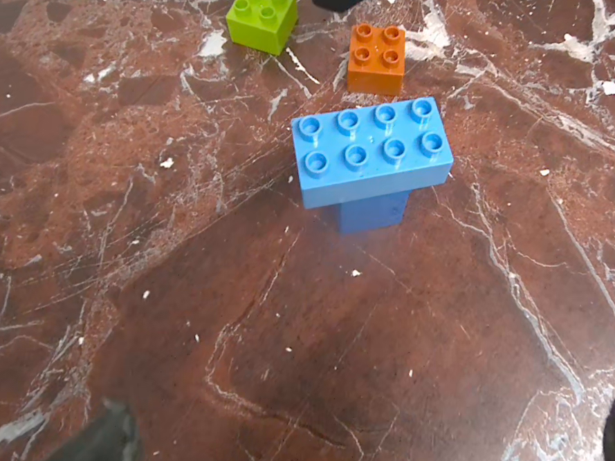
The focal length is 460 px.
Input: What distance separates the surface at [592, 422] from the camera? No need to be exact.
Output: 202 millimetres
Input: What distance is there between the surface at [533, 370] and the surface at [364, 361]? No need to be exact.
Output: 78 millimetres
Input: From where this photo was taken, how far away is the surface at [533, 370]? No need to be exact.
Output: 211 millimetres
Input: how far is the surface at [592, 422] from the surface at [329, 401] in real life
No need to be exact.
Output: 116 millimetres
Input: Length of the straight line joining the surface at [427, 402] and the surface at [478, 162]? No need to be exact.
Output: 118 millimetres
